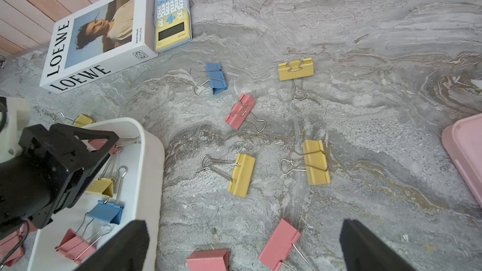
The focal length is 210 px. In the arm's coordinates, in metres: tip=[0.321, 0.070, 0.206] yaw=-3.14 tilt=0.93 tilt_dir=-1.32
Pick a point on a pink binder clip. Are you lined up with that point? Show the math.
Pink binder clip: pixel (237, 114)
Spot straight below the gripper: (295, 219)
Error right in the image ≈ -0.071 m
Error up in the image ≈ 0.131 m
Image right, in the arm's axes = (cos(yaw), sin(yaw)) = (cos(-3.14), sin(-3.14)) = (-1.000, -0.002)
Image up, in the arm's axes = (-sin(yaw), cos(yaw)) = (0.002, -1.000)
Move = error right × image right + error up × image up = -0.071 × (-1.000, -0.002) + 0.131 × (0.002, -1.000) = (0.071, -0.131) m
New position = tip + move = (0.321, 0.070) + (0.071, -0.131) = (0.392, -0.061) m
Distance to move = √(0.071² + (-0.131)²) = 0.149 m
Lined up (within 0.02 m)? 0.149 ≥ 0.02, so no
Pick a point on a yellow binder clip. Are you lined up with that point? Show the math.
Yellow binder clip: pixel (244, 163)
Spot straight below the gripper: (295, 219)
Error right in the image ≈ -0.061 m
Error up in the image ≈ 0.064 m
Image right, in the arm's axes = (cos(yaw), sin(yaw)) = (cos(-3.14), sin(-3.14)) = (-1.000, -0.002)
Image up, in the arm's axes = (-sin(yaw), cos(yaw)) = (0.002, -1.000)
Move = error right × image right + error up × image up = -0.061 × (-1.000, -0.002) + 0.064 × (0.002, -1.000) = (0.061, -0.064) m
New position = tip + move = (0.321, 0.070) + (0.061, -0.064) = (0.382, 0.006) m
Distance to move = √(0.061² + (-0.064)²) = 0.088 m
Lined up (within 0.02 m)? 0.088 ≥ 0.02, so no
